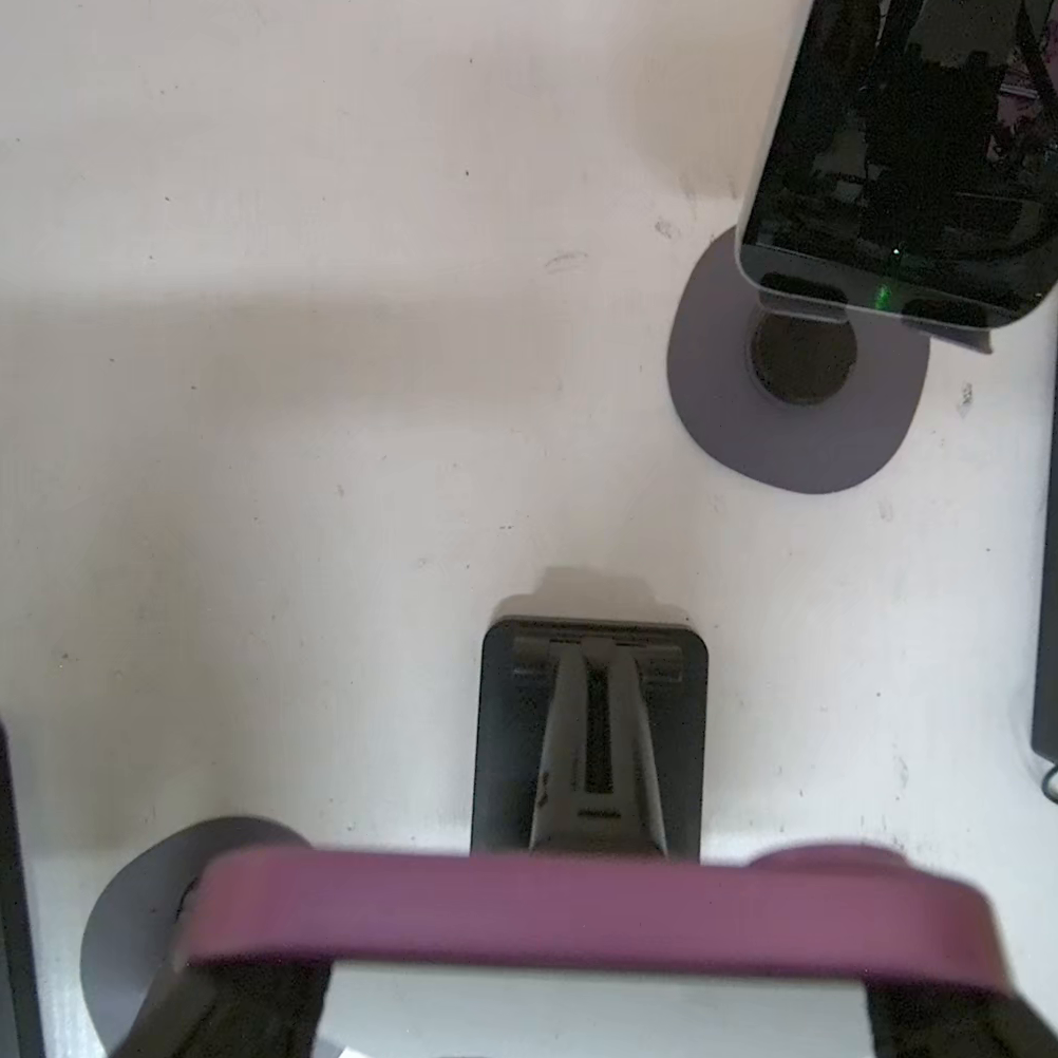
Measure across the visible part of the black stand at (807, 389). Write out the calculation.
Physical size ≈ 8.2 cm
Edges: (675, 321), (903, 438)
Size in the image = sqrt((903 - 675)^2 + (438 - 321)^2) = 256 px
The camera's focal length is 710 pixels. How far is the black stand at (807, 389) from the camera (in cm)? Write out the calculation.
Depth = focal length * physical size / size in the image = 710 * 8.2 / 256 = 22.7 cm
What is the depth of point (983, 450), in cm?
23.2
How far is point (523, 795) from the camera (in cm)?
21.8
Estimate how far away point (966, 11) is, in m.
0.116
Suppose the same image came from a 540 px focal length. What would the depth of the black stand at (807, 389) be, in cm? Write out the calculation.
Depth = focal length * physical size / size in the image = 540 * 8.2 / 256 = 17.3 cm
